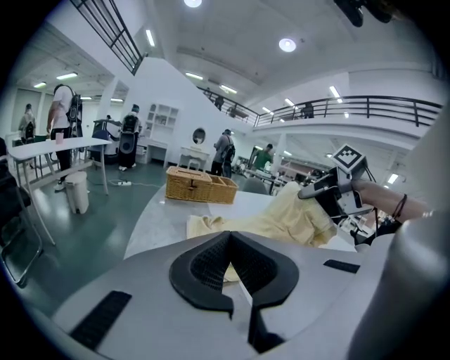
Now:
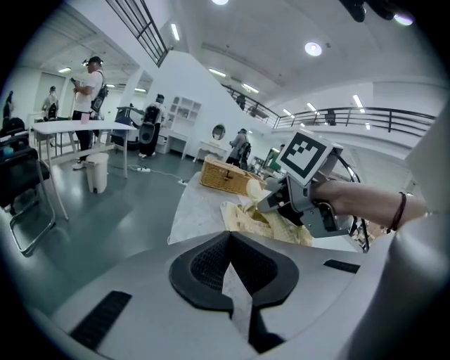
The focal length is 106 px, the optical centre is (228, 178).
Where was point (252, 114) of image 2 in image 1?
[232, 114]
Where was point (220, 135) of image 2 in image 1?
[202, 138]
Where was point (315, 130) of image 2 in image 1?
[295, 124]
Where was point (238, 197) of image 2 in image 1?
[208, 206]
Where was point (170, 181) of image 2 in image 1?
[152, 192]
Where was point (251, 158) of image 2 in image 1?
[235, 159]
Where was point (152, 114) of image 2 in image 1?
[130, 123]
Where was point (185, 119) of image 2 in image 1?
[164, 126]
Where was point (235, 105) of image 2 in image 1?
[213, 107]
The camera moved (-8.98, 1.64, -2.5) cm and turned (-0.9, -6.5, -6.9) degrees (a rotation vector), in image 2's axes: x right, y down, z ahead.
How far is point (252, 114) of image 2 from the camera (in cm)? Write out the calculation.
Same point in image 1: (232, 114)
Lens distortion: too large to triangulate
Depth by eye ≈ 514.7 cm
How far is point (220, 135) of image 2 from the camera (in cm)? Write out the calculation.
Same point in image 1: (202, 138)
Lens distortion: small
With the camera's turn undone = (202, 138) rotated by (0.9, 6.5, 6.9) degrees = (219, 135)
Shift in x = 219 − 220 = -1 px, too small to triangulate
Depth by eye ≈ 363.9 cm
